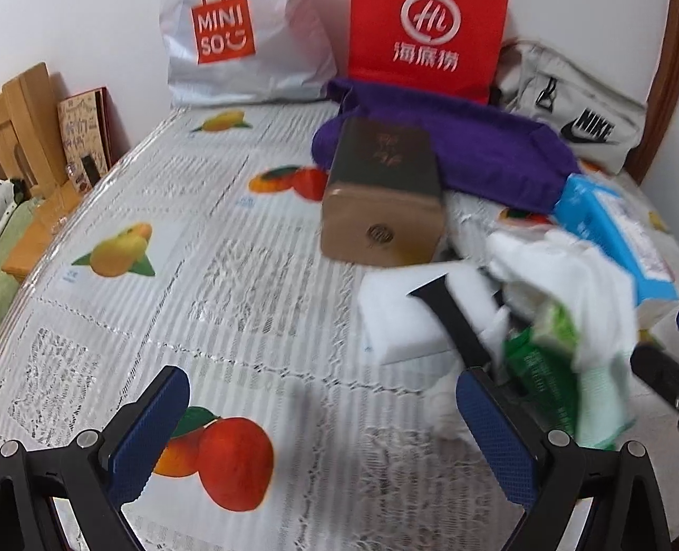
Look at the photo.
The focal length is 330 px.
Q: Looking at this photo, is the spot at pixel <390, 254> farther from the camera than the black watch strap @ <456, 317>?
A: Yes
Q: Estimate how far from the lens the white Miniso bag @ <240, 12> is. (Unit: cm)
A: 28.4 cm
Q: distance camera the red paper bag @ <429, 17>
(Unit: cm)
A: 33.7 cm
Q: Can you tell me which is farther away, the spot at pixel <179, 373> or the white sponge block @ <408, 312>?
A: The white sponge block @ <408, 312>
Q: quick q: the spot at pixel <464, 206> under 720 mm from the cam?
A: Yes
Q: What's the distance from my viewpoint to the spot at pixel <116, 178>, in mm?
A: 297 mm
